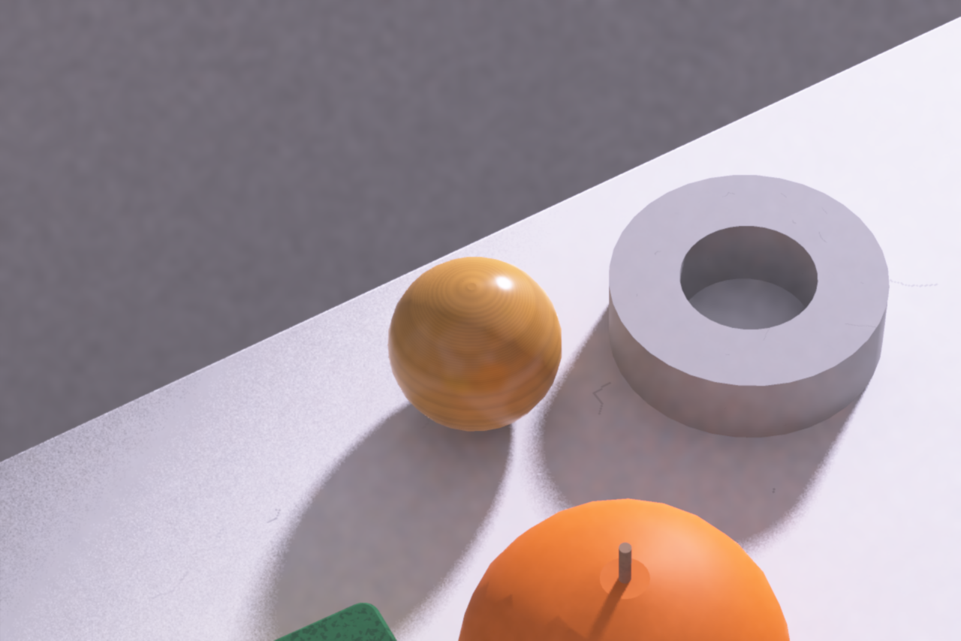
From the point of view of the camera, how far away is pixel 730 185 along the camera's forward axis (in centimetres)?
66.4

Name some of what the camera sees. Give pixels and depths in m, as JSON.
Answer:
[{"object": "ball", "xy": [474, 344], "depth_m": 0.614}]

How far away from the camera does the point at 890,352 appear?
65.4cm

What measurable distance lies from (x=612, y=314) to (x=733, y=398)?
0.037 metres

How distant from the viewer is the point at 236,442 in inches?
25.31

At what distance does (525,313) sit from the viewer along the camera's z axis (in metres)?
0.619

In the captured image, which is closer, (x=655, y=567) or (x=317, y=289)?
(x=655, y=567)

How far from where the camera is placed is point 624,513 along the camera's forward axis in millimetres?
554

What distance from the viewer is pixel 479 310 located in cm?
61.5

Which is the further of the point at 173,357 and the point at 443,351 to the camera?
the point at 173,357

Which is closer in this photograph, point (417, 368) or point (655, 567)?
point (655, 567)

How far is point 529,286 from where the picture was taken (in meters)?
0.625

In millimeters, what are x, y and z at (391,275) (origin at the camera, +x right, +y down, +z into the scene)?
(-38, -19, 1183)

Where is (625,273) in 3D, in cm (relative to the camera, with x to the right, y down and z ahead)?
(3.4, -1.1, 64.7)

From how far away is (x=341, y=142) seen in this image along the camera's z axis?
1.108 meters

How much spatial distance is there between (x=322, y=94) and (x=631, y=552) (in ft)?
1.886

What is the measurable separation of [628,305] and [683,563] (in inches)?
4.36

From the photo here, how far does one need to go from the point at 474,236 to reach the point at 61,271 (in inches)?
7.94
